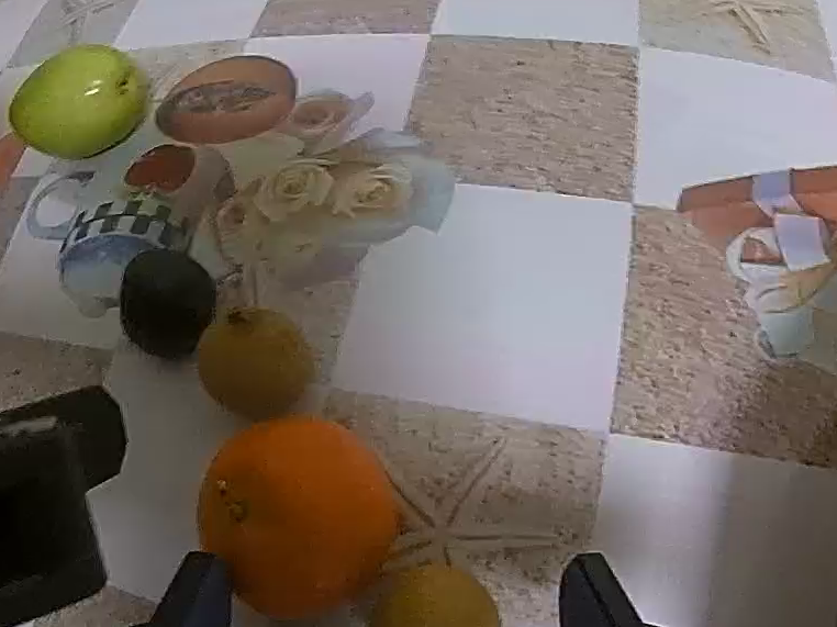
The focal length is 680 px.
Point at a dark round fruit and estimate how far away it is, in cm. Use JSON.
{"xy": [168, 301], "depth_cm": 16.1}
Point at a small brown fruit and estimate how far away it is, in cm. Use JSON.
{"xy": [435, 625], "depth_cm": 12.0}
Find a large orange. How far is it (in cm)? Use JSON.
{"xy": [300, 515], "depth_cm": 12.4}
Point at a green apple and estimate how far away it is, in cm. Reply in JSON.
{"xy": [78, 101], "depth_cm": 18.7}
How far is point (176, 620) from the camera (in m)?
0.093
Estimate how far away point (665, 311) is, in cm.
15.3
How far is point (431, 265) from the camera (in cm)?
17.0
